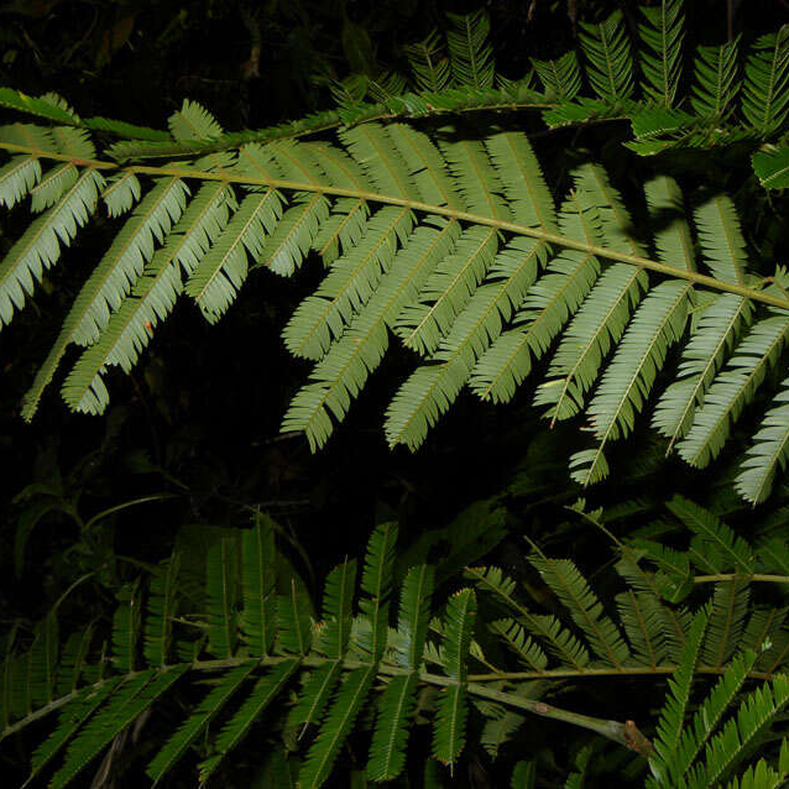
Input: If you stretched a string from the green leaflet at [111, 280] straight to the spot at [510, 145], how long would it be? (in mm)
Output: Approximately 108 mm.
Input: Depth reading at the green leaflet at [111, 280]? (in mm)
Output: It's about 222 mm away.
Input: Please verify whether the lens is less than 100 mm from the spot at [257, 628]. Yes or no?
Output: No.
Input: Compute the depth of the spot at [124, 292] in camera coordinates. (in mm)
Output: Around 223 mm.
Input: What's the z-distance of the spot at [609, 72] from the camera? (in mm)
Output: That's 226 mm.
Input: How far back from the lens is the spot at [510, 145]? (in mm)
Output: Maybe 242 mm.
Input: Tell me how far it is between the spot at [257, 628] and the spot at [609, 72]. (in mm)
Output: approx 176 mm
